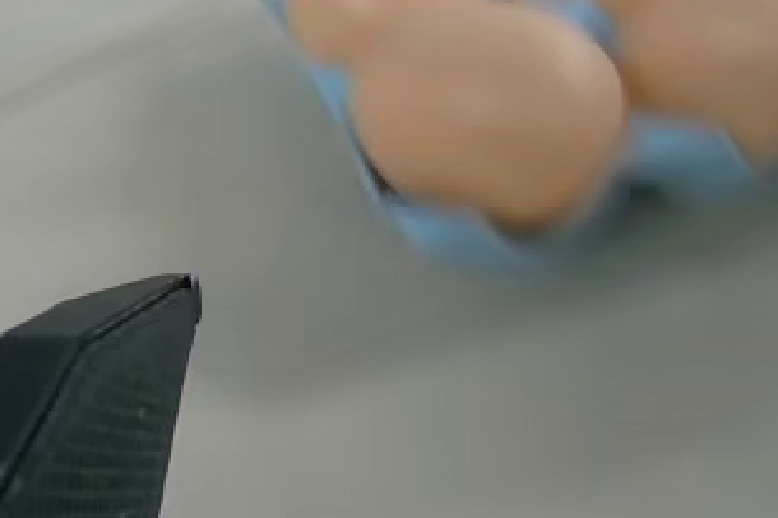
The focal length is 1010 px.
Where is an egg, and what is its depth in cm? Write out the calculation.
Location: (485, 108)
Edges: (356, 69), (620, 148)
Apparent span = sqrt((620 - 356)^2 + (148 - 69)^2) = 276 px
Real span ≈ 4.9 cm
Depth = focal length * real span / apparent span = 1010 * 4.9 / 276 = 17.9 cm
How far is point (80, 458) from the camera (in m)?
0.071
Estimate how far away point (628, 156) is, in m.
0.185
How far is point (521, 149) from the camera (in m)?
0.170
